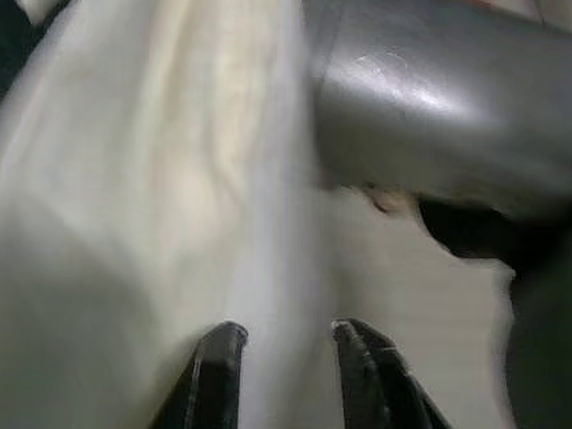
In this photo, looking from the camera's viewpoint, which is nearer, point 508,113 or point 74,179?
point 74,179

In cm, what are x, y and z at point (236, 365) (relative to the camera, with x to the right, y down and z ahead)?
(-0.8, 2.4, 8.7)

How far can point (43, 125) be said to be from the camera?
110 mm

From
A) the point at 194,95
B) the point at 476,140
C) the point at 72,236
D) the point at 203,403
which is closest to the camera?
the point at 203,403

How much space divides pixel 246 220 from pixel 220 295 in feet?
0.063

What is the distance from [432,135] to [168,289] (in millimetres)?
108

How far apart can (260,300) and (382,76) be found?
8.9cm

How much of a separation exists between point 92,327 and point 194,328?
20 mm

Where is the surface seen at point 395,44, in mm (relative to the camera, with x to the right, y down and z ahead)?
(33, -51, 168)

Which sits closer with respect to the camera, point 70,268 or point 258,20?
point 70,268

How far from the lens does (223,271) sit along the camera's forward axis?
0.115 meters

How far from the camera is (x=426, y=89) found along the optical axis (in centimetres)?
17.4

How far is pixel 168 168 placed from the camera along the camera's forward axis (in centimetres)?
12.0

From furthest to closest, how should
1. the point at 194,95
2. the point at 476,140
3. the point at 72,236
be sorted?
the point at 476,140
the point at 194,95
the point at 72,236

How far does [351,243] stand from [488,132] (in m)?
0.689

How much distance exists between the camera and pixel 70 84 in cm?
11.9

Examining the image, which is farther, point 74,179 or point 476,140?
point 476,140

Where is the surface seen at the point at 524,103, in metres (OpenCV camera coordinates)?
(0.077, -0.036, 0.185)

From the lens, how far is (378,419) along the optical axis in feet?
0.275

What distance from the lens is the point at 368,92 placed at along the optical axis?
0.172 metres

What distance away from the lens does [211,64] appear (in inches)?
5.55

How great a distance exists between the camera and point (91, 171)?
111 mm

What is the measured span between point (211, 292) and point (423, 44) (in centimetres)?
10.7
